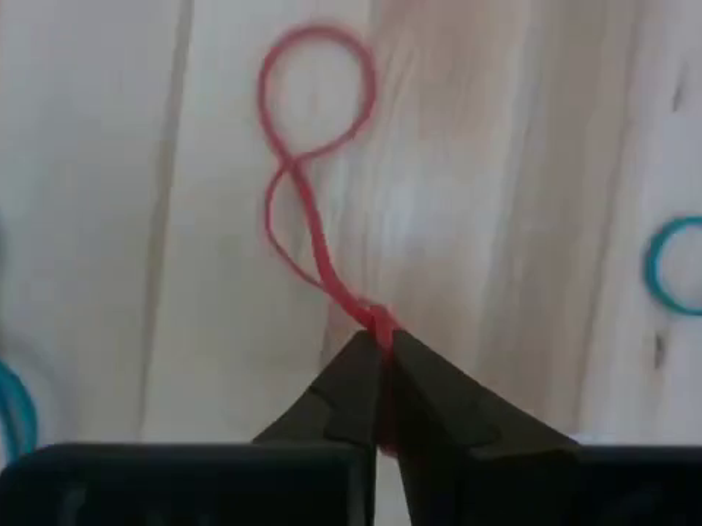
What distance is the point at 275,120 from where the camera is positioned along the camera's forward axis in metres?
0.125

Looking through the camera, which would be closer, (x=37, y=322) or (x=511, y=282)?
(x=37, y=322)

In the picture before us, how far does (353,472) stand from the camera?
0.117ft

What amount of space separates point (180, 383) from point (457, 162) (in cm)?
9.7

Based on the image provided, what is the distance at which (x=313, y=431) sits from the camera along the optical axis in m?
0.061

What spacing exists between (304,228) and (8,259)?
0.248ft

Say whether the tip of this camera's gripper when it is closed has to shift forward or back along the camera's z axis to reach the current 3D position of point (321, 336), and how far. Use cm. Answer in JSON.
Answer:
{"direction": "forward", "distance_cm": 2.1}

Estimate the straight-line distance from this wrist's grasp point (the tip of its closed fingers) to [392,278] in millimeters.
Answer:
28

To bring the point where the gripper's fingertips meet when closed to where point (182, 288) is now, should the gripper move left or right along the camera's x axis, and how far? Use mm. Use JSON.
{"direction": "left", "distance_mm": 52}

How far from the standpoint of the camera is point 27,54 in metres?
0.114

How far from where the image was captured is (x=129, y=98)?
0.119m

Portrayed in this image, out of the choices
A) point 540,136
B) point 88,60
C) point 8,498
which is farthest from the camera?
point 540,136

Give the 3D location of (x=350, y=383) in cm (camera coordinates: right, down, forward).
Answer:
(0.0, 2.0, 7.7)

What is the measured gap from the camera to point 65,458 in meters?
0.034

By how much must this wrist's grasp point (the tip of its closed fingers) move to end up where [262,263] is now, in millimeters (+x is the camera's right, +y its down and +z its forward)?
(-31, -19, 18)

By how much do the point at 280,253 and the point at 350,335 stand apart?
30 mm

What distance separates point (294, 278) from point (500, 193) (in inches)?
2.48

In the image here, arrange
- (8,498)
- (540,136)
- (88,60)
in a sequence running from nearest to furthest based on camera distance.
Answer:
(8,498)
(88,60)
(540,136)

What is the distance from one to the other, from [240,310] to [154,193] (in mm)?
38

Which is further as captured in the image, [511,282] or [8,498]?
[511,282]

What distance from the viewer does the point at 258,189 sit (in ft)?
0.412

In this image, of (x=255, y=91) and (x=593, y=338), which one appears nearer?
(x=255, y=91)

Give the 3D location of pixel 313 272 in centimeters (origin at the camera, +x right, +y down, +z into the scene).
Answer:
(-1.0, 0.3, 12.9)

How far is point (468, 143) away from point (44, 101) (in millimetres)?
111

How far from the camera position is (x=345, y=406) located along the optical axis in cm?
6.8

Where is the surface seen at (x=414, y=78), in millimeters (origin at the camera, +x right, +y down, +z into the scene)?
(17, -50, 130)

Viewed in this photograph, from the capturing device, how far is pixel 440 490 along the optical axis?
0.224 feet
